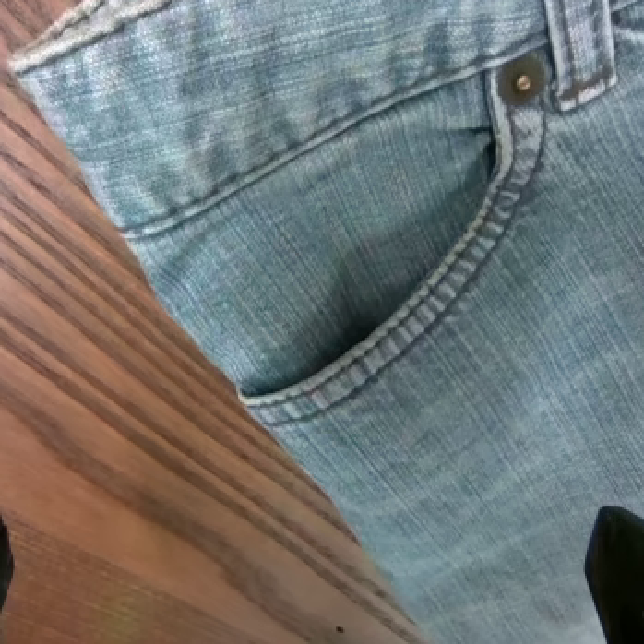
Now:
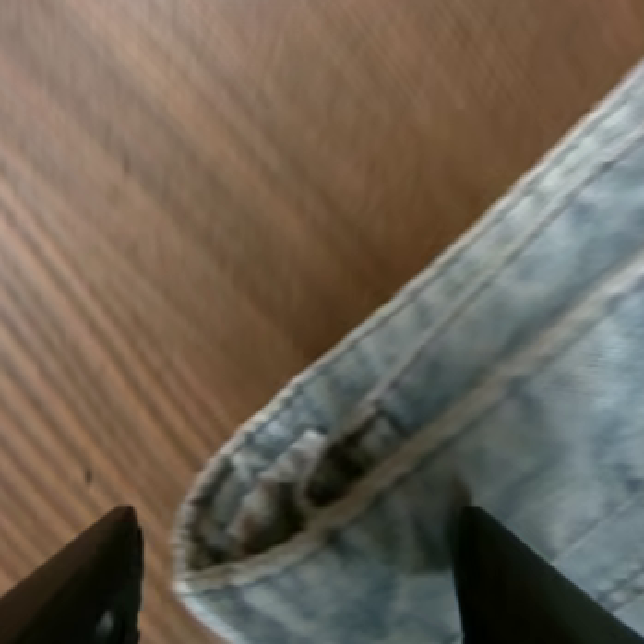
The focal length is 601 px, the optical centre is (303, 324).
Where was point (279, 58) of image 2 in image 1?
out of view
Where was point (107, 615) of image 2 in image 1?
on the gripper
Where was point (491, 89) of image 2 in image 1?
out of view
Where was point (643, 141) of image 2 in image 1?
out of view
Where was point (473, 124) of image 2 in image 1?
out of view
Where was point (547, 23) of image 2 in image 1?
out of view
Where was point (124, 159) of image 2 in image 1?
out of view
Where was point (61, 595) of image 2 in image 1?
on the gripper
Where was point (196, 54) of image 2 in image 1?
out of view
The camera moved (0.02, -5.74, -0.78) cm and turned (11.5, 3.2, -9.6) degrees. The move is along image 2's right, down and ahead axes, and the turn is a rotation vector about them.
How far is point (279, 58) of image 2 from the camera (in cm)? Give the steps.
In image 1: out of view, so can't triangulate
Depth ~ 12.9 cm
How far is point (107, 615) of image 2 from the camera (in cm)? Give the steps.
In image 1: it moves with the camera, so can't triangulate
Depth ~ 8.1 cm
